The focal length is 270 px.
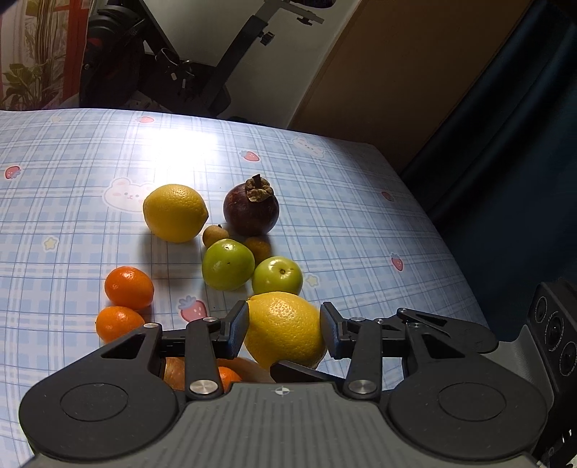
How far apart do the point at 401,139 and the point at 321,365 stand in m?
0.57

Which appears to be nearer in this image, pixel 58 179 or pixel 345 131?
pixel 58 179

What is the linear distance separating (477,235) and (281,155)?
0.42m

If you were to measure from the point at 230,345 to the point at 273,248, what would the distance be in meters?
0.21

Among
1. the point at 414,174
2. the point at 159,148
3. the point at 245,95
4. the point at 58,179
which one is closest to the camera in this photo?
the point at 58,179

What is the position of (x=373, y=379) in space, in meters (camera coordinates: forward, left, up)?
(0.063, -0.024, -0.036)

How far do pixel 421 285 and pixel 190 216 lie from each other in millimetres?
337

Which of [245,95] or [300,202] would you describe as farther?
[245,95]

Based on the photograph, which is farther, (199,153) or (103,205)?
(199,153)

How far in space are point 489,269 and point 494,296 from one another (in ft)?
0.18

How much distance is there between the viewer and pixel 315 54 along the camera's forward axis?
0.96 meters

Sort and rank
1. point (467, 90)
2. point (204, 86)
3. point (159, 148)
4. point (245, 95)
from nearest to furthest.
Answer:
point (159, 148) < point (467, 90) < point (204, 86) < point (245, 95)

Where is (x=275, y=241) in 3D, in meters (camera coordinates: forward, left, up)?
(0.309, 0.009, 0.004)

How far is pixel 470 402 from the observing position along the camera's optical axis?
4.6 cm

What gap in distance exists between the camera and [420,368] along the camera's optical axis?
6.3 centimetres

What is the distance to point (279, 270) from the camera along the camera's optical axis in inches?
9.35

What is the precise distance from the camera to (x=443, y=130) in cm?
52.4

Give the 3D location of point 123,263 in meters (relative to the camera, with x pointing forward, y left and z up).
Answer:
(0.218, 0.148, -0.017)

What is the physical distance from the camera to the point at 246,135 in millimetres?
414

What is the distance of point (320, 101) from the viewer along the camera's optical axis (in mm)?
550

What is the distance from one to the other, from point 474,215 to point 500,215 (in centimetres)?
6.8

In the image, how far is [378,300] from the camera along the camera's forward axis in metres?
0.32

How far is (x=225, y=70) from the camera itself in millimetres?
770
